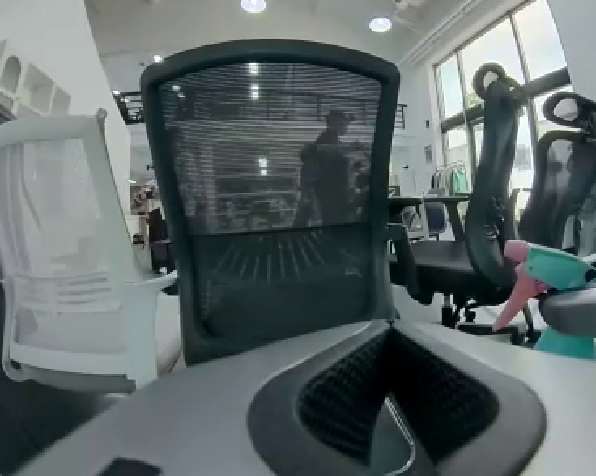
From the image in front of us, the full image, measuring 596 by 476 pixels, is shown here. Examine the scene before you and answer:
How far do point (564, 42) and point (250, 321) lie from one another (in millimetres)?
4478

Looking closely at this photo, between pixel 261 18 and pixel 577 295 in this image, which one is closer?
pixel 577 295

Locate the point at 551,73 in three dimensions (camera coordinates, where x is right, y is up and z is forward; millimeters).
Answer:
(3470, 2350, 1743)

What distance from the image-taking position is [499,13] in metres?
2.096

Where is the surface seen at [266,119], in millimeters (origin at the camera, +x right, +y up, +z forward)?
(-63, 200, 404)

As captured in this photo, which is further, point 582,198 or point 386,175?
point 582,198

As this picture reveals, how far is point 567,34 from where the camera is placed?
3.958 feet

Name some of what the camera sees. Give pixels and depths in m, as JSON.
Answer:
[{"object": "bottle", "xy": [559, 267], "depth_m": 0.105}]

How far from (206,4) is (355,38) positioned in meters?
3.546

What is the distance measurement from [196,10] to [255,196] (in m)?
6.568

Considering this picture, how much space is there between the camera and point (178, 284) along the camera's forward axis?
1.759 feet

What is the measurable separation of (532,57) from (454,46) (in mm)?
1825

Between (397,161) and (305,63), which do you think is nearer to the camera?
(305,63)

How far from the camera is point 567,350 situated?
0.096 metres

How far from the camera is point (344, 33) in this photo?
14.740 feet

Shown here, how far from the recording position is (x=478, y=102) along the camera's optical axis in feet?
10.926

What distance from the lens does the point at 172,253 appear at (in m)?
0.533

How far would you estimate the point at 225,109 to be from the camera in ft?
1.304
